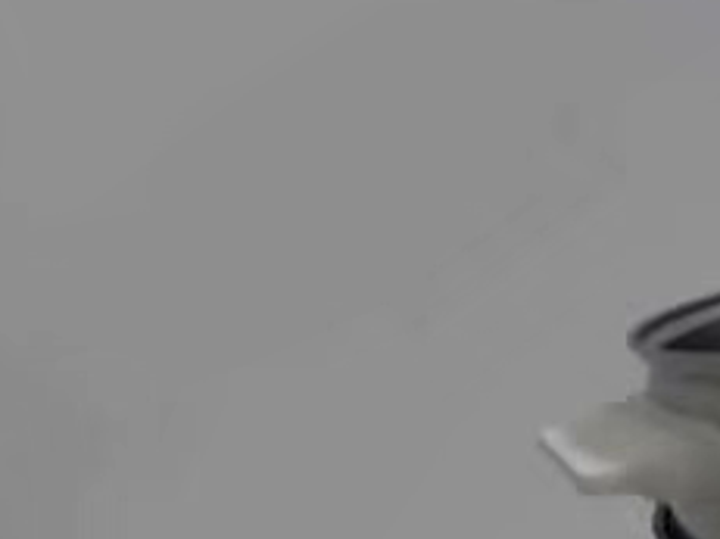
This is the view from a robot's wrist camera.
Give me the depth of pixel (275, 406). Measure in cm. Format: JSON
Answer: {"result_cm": 66.7}
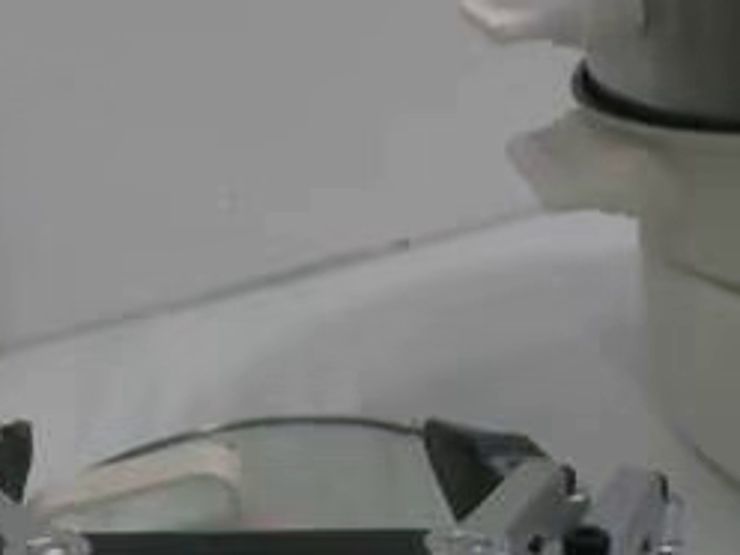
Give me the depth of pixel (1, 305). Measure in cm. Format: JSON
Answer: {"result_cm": 70.7}
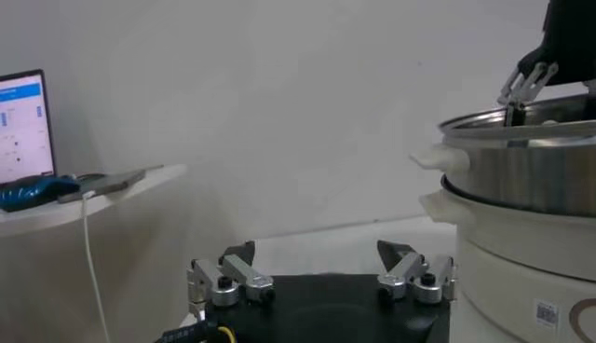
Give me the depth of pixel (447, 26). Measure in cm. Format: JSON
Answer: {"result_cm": 60.4}
